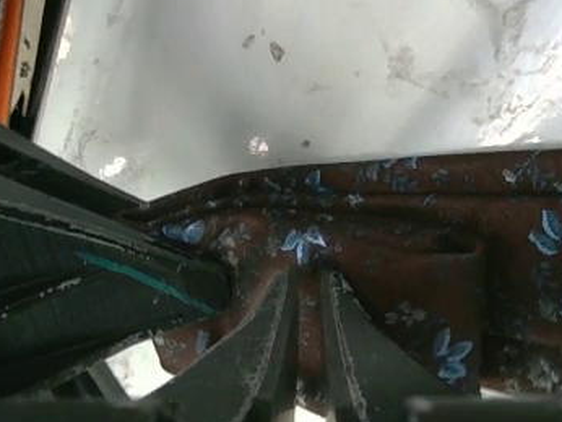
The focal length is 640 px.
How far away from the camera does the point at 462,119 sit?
14.6cm

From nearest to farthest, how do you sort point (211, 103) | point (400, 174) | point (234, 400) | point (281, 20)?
point (234, 400) → point (400, 174) → point (281, 20) → point (211, 103)

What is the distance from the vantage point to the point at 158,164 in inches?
9.17

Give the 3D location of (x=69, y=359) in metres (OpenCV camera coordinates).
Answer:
(-0.054, 0.038, 0.165)

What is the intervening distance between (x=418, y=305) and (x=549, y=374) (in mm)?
34

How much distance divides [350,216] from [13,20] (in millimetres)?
165

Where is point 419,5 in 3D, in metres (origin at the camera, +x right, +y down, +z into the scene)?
(0.033, -0.048, 0.146)

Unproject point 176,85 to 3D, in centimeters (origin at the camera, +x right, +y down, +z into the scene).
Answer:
(-3.5, -4.2, 21.5)

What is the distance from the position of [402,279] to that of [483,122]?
1.61 inches

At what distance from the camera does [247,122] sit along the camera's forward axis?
195 mm

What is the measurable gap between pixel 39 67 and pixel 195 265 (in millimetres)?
154

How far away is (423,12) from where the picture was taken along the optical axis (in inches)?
5.73

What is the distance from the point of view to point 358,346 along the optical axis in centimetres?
9.9

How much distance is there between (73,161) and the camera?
0.28m

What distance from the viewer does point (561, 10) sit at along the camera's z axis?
12.4cm

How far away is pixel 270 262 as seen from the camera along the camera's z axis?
15.8 cm

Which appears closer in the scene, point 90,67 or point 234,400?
point 234,400

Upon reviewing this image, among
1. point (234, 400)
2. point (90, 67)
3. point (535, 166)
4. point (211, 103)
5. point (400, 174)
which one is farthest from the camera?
point (90, 67)

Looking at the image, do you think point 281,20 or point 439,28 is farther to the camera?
point 281,20

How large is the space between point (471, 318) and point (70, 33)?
0.19m

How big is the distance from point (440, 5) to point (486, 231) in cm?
5.2

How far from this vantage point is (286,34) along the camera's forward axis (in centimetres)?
17.6

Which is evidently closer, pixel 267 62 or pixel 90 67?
pixel 267 62
